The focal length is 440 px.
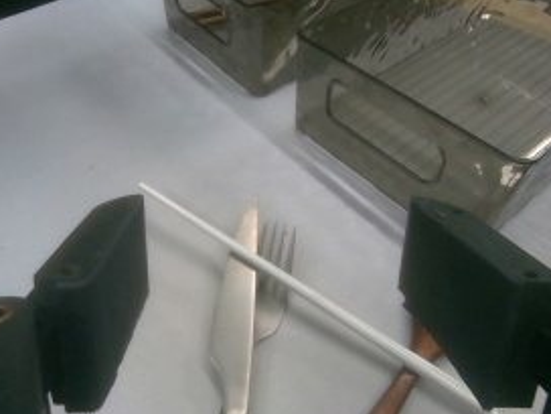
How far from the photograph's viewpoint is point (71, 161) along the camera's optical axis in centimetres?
31.0

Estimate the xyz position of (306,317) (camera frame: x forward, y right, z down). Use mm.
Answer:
(240, 16, 59)

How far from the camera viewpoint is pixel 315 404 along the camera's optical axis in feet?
0.70

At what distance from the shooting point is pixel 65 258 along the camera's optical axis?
0.07 metres

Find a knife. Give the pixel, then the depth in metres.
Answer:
(235, 327), 0.218 metres

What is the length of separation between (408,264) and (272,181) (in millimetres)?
200

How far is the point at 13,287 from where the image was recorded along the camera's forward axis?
0.810ft

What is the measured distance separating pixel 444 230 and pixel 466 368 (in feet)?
0.08

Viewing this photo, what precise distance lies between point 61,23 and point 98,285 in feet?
1.49

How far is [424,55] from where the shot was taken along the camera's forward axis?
384mm

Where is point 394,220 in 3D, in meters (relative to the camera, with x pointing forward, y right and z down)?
(0.280, 0.072, 0.008)

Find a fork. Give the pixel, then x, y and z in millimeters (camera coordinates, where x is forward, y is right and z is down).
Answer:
(270, 311), at (238, -3, 56)

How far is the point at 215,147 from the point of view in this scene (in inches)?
12.60

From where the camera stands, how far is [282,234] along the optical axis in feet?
0.88

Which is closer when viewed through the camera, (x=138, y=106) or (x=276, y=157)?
(x=276, y=157)

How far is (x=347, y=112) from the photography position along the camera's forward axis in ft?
1.07

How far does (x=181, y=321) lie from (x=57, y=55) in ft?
0.98

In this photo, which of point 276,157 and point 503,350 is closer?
point 503,350

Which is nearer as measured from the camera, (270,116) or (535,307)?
(535,307)
